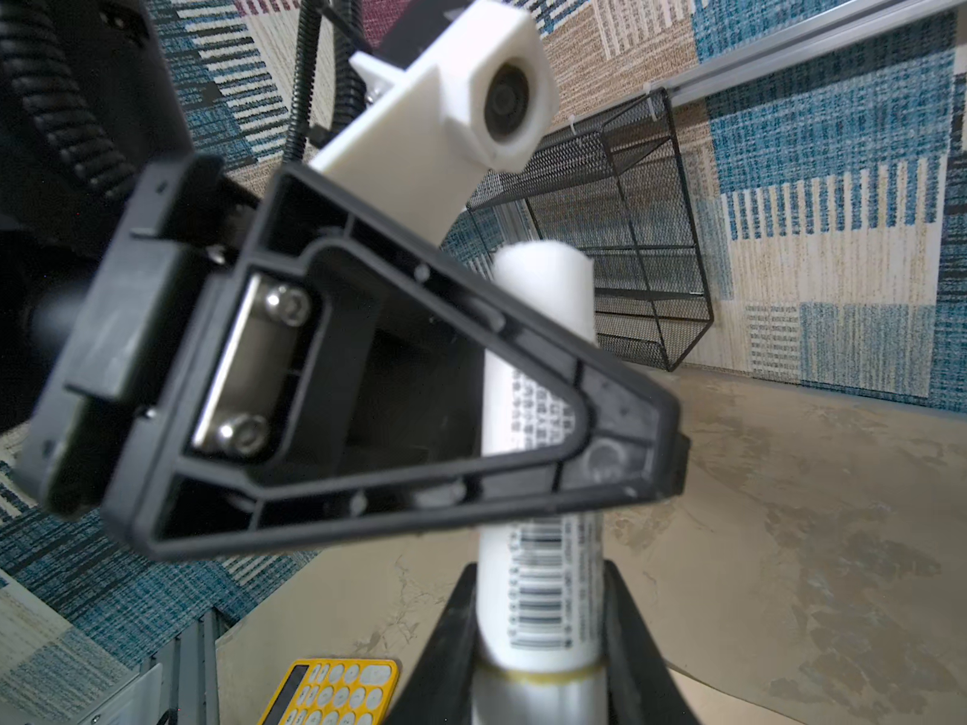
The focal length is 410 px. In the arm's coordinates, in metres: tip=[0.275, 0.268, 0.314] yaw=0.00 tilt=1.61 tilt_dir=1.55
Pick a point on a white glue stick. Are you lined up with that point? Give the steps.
White glue stick: pixel (538, 675)
Going straight down, the gripper lands at: (533, 590)
Gap right in the picture ≈ 0.006 m
Gap up in the picture ≈ -0.026 m
Picture right, in the arm's axes = (cos(yaw), sin(yaw)) = (cos(0.00), sin(0.00)) = (1.000, 0.000)
Picture up, in the arm's axes = (-sin(yaw), cos(yaw)) = (0.000, 1.000)
Move = gap right * picture right + gap up * picture up = 0.006 * (1.000, 0.000) + (-0.026) * (0.000, 1.000) = (0.006, -0.026) m
Goal = tip + move = (0.275, 0.268) + (0.006, -0.026) = (0.281, 0.242) m
Length of the move = sqrt(0.006^2 + (-0.026)^2) = 0.027 m
Lined up (within 0.02 m)? 0.027 >= 0.02, so no
